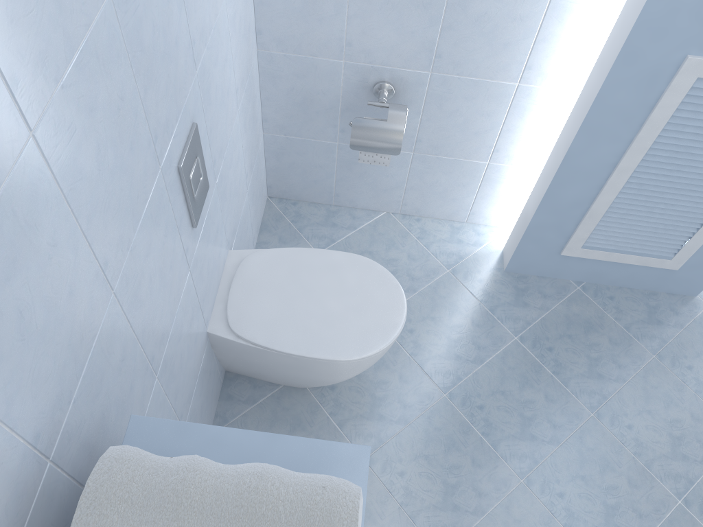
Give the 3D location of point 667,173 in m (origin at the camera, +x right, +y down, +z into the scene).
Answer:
(0.88, -0.25, 1.70)

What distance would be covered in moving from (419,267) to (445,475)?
0.73m

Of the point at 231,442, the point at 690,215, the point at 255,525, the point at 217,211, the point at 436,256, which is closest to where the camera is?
the point at 255,525

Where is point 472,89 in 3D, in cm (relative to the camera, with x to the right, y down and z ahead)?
(36, -51, 178)

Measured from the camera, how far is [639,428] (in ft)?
6.27

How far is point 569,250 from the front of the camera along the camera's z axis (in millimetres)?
2039

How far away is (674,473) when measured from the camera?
1.84m

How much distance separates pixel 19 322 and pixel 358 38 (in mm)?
1283

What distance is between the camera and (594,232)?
195 centimetres

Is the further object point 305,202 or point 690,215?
point 305,202

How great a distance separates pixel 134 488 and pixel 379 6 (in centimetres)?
133

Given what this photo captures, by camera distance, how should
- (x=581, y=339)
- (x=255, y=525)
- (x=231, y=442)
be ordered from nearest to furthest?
(x=255, y=525), (x=231, y=442), (x=581, y=339)

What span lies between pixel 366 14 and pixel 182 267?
85 cm

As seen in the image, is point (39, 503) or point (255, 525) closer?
point (255, 525)

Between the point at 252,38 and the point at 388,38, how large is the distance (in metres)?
0.37

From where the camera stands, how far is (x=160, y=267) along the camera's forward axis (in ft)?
3.72

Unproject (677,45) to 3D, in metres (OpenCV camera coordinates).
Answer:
(0.74, -0.49, 1.37)

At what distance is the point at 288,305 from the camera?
163cm

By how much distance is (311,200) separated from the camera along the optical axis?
7.53 ft

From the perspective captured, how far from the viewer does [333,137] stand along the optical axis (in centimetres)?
201

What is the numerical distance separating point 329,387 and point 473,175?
0.86 metres

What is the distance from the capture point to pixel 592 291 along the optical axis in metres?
2.18

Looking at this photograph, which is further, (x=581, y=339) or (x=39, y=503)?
(x=581, y=339)
